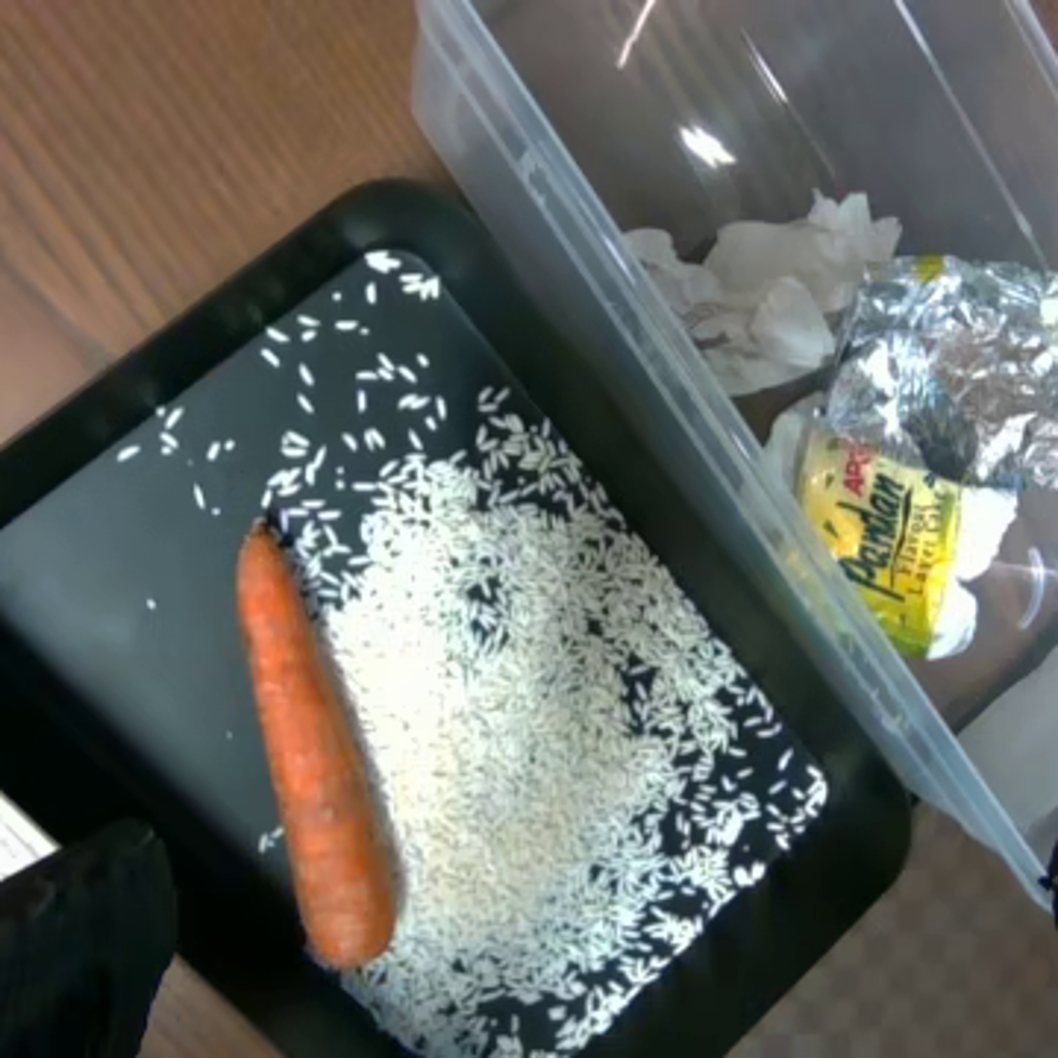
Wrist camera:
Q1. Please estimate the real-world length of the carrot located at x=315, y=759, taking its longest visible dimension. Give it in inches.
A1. I'd put the carrot located at x=315, y=759 at 5.0 inches.

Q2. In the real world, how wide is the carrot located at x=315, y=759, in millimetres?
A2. Just about 25 millimetres.

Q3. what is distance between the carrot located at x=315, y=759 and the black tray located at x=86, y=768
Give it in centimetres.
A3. Roughly 6.7 centimetres in a straight line.

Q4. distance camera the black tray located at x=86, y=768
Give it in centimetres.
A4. The black tray located at x=86, y=768 sits about 27.4 centimetres away.

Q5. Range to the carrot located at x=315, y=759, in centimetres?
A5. 27.2 centimetres.

